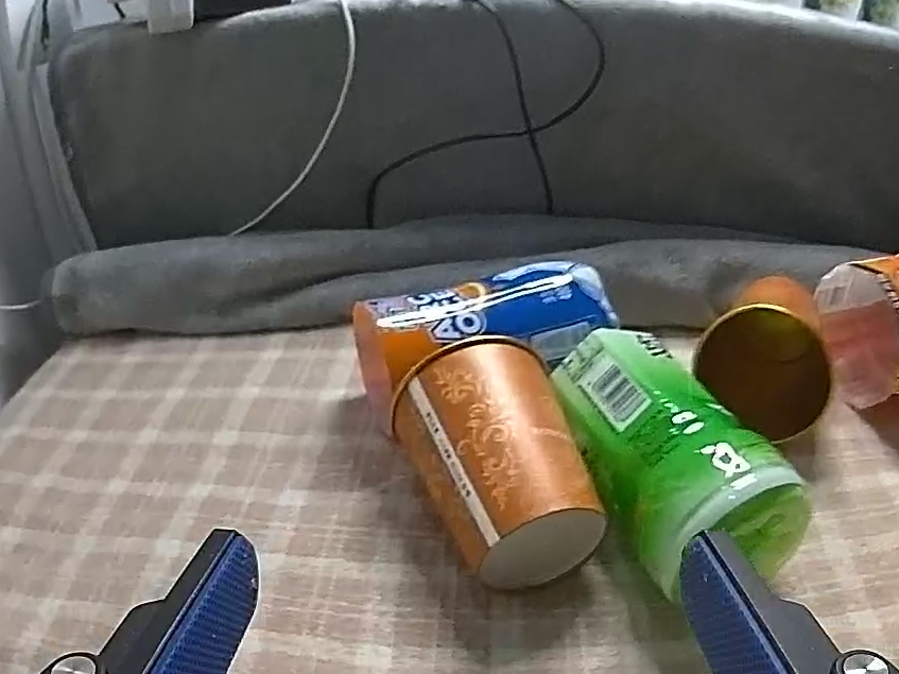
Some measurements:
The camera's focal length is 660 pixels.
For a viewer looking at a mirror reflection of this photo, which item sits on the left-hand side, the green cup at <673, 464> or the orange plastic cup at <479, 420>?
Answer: the green cup
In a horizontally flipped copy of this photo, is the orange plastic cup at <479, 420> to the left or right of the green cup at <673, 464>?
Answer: right
